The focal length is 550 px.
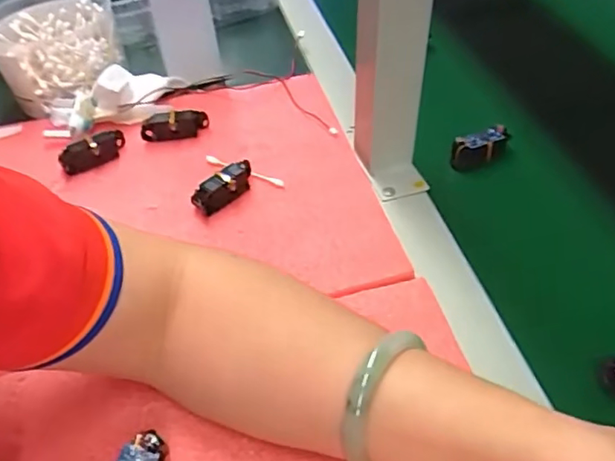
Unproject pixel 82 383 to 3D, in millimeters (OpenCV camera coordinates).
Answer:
(-133, 90, 328)

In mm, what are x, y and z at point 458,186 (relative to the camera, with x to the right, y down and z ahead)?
(134, -39, 480)

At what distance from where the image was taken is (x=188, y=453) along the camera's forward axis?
0.293m

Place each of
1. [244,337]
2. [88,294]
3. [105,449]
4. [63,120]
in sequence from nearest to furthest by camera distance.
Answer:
1. [88,294]
2. [244,337]
3. [105,449]
4. [63,120]

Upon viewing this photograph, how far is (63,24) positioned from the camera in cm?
52.9

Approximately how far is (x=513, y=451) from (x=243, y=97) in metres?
0.392

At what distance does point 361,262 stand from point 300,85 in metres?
0.225

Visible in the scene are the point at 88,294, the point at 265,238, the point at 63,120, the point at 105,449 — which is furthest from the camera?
the point at 63,120

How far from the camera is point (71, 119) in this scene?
0.483 meters

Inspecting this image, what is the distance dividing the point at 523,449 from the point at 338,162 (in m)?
0.275

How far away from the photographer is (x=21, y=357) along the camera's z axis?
9.46 inches

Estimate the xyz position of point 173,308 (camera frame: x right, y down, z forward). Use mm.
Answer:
(-66, 39, 274)

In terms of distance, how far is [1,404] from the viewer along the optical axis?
316 millimetres

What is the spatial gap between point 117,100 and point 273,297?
29.7 cm

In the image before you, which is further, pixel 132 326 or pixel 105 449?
pixel 105 449

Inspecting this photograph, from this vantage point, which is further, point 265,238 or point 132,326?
point 265,238

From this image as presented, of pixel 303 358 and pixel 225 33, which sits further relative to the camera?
pixel 225 33

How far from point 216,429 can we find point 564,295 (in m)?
0.382

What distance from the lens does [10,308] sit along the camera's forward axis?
22.5 cm

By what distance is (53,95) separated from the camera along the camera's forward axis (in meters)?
0.515

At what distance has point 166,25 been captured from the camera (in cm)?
55.2

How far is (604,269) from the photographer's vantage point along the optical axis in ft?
1.678

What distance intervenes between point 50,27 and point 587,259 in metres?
0.553
